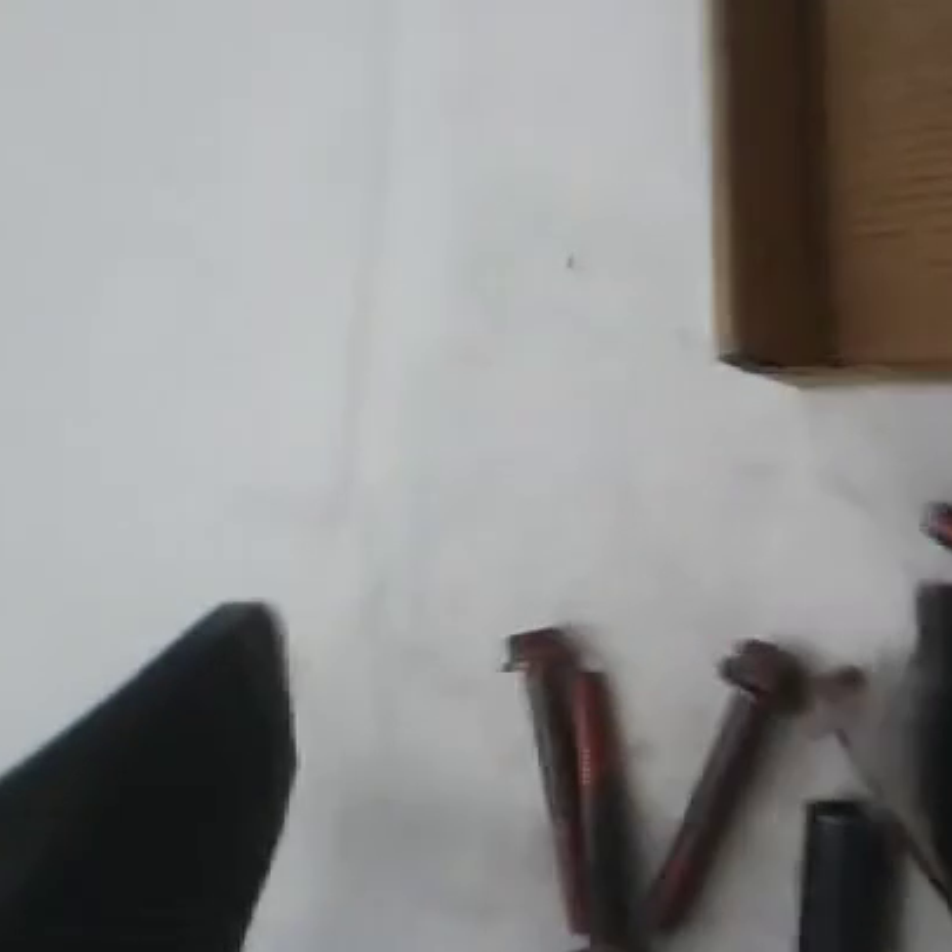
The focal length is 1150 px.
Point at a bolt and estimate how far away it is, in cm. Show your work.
Location: (765, 678)
Edges: (694, 901), (773, 647)
Span in the image = √((773 − 694)² + (901 − 647)²) = 266 px
Actual span ≈ 6.0 cm
Distance = focal length × actual span ÷ span in the image = 1150 × 6.0 ÷ 266 = 25.9 cm
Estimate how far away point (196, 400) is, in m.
0.359
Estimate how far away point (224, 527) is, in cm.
34.4
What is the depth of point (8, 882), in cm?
6.8
